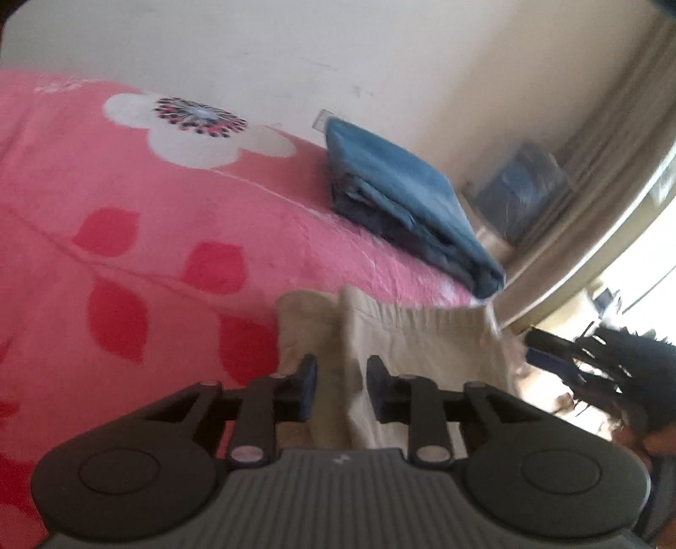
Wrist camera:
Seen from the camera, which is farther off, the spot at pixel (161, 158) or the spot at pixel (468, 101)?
the spot at pixel (468, 101)
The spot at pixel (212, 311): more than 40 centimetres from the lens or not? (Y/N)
N
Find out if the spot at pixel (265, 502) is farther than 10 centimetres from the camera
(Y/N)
N
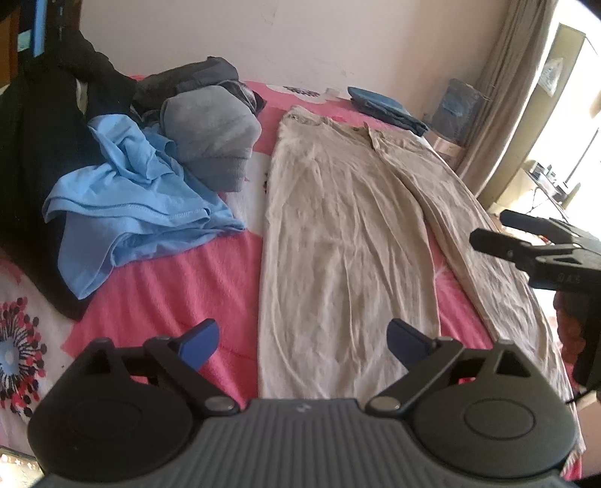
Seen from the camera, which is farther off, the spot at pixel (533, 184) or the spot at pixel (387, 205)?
the spot at pixel (533, 184)
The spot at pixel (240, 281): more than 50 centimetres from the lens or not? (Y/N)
N
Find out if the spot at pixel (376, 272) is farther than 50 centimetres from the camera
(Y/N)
N
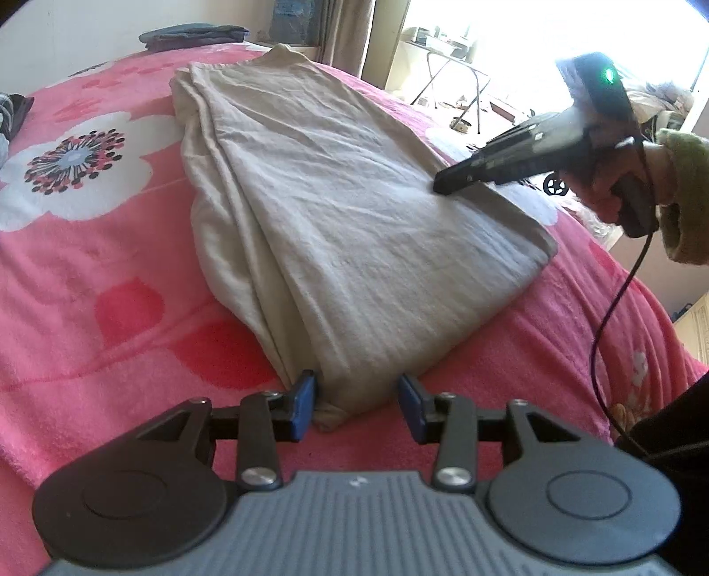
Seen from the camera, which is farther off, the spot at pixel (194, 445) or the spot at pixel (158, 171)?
the spot at pixel (158, 171)
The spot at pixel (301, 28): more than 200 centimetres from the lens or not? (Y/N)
N
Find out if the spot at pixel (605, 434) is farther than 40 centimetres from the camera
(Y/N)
N
